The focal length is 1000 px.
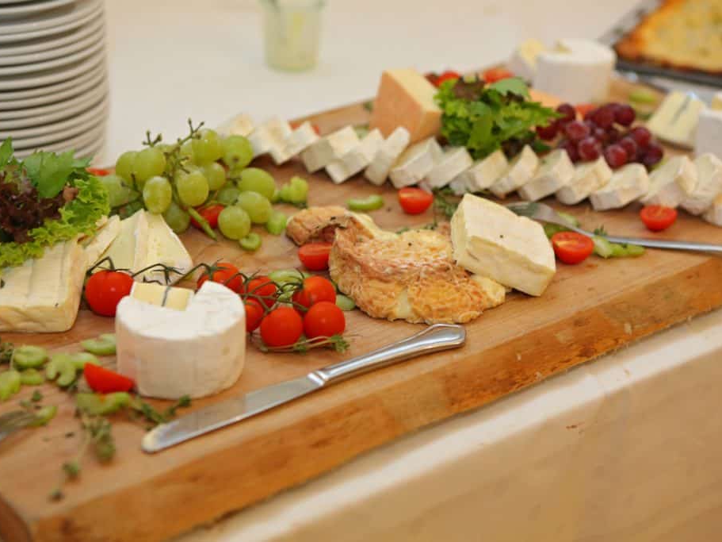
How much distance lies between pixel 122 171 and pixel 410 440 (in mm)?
888

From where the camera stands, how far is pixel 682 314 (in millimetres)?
2149

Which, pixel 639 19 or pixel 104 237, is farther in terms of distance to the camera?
pixel 639 19

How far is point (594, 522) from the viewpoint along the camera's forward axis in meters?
2.07

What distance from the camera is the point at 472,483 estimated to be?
177 cm

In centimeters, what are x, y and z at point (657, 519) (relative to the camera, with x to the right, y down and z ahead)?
(65, 55, 219)

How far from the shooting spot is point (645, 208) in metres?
2.43

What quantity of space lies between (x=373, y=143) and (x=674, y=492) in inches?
43.5

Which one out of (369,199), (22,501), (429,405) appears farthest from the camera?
(369,199)

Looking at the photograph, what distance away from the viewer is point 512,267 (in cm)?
201

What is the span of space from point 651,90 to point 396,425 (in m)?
2.05

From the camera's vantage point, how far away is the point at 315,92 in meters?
3.30

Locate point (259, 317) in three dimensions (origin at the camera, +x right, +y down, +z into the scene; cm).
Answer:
(-19, 8, 184)

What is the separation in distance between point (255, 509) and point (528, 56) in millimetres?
2106

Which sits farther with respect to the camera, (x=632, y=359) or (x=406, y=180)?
(x=406, y=180)

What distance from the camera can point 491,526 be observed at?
186 centimetres

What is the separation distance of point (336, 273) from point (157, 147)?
505mm

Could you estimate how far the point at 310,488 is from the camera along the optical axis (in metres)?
1.63

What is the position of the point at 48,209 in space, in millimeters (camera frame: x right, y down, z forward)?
(-575, -112, 1843)

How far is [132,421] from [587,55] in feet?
6.99

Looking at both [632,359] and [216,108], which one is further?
[216,108]

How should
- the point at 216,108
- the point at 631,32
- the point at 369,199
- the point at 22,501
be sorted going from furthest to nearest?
the point at 631,32 → the point at 216,108 → the point at 369,199 → the point at 22,501

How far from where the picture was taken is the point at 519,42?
3.91m
